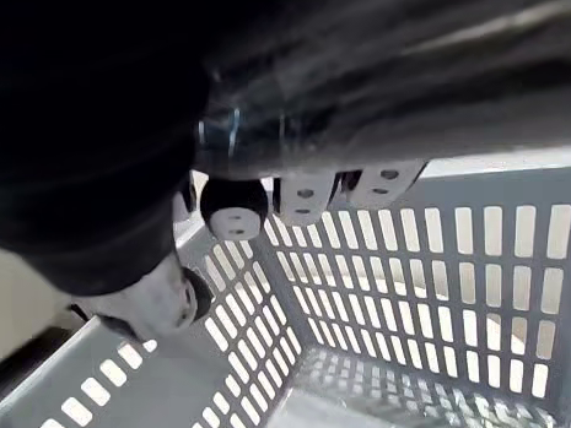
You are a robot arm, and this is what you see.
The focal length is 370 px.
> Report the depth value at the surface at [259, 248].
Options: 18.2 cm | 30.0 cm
30.0 cm
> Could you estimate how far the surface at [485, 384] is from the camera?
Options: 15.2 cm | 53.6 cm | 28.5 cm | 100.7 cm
28.5 cm
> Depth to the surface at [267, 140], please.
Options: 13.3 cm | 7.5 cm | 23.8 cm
7.5 cm
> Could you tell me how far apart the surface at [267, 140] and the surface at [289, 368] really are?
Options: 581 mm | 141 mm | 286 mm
286 mm
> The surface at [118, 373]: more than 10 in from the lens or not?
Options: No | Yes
No
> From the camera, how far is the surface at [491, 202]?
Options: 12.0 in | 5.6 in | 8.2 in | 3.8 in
8.2 in
